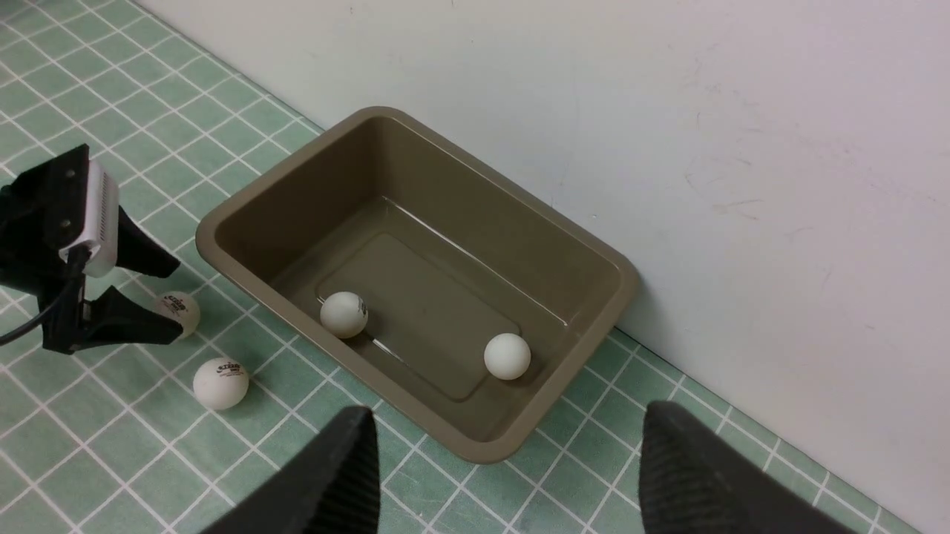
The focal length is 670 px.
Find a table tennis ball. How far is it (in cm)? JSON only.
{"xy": [506, 349], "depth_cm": 56.6}
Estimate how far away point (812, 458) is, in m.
0.595
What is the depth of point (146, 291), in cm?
58.6
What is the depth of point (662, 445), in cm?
10.5
